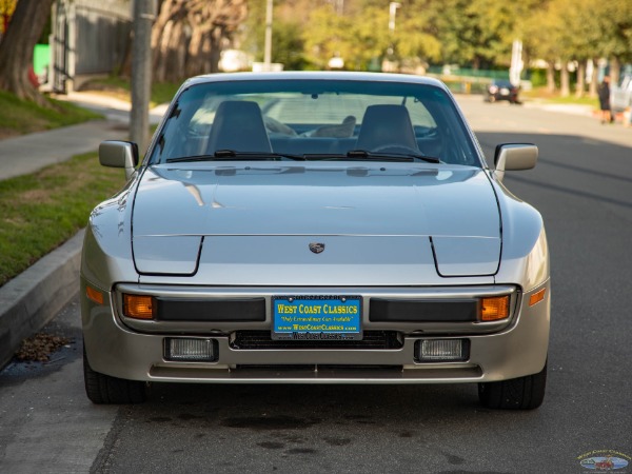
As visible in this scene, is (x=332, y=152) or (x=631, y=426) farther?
(x=332, y=152)

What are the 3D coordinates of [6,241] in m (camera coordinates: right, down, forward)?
(-2.13, 0.03, 8.08)

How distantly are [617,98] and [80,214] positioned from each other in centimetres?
3549

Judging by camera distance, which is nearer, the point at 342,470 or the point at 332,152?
the point at 342,470

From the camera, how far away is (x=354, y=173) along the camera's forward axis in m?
5.58

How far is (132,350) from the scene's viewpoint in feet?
14.8

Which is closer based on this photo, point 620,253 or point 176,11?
point 620,253

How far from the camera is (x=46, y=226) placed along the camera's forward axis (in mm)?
9000

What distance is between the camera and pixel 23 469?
4.18m

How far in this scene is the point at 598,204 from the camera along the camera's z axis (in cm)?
1395

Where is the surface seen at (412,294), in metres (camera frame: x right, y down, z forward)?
(0.36, 0.22, 4.39)

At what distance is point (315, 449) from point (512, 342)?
34.2 inches

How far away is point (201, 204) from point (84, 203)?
6022 millimetres

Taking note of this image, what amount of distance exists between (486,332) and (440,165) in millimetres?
1532

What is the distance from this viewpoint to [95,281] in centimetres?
462

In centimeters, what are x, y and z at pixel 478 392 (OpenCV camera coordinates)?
(70, 67, 504)

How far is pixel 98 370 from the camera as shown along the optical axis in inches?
184

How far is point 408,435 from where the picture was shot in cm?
459

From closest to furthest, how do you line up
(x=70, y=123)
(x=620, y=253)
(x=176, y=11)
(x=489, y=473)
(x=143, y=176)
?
1. (x=489, y=473)
2. (x=143, y=176)
3. (x=620, y=253)
4. (x=70, y=123)
5. (x=176, y=11)

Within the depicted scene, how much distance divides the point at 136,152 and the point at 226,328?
202cm

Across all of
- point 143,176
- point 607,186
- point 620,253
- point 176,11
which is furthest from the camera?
point 176,11

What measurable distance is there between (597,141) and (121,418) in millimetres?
24673

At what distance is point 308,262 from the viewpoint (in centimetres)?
445
